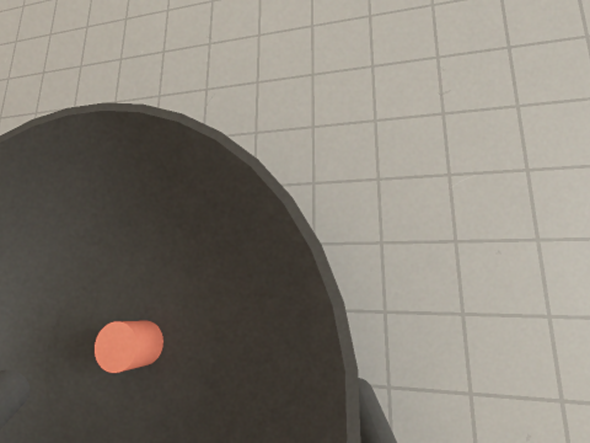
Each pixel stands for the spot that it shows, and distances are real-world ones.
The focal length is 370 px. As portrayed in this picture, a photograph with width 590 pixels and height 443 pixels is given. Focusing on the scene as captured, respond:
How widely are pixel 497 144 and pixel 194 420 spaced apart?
14.7cm

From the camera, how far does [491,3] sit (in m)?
0.15

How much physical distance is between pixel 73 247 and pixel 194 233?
0.06m

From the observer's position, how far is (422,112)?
147 mm

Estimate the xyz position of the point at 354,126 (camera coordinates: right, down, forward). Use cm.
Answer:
(2.3, -3.8, 15.1)

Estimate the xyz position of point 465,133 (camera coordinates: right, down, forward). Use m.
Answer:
(0.061, -0.032, 0.143)

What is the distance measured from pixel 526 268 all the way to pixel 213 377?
0.11 meters

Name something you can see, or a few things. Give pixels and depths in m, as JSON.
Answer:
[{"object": "cap", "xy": [128, 345], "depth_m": 0.122}, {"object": "bowl", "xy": [95, 259], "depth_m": 0.151}]

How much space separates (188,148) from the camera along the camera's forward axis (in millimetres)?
121

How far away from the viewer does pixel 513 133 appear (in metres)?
0.14

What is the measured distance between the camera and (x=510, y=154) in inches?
5.45

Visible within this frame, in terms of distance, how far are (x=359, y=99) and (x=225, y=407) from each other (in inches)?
5.05

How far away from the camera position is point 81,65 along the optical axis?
184mm

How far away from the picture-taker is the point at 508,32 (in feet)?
0.49

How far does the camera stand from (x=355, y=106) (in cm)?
15.3
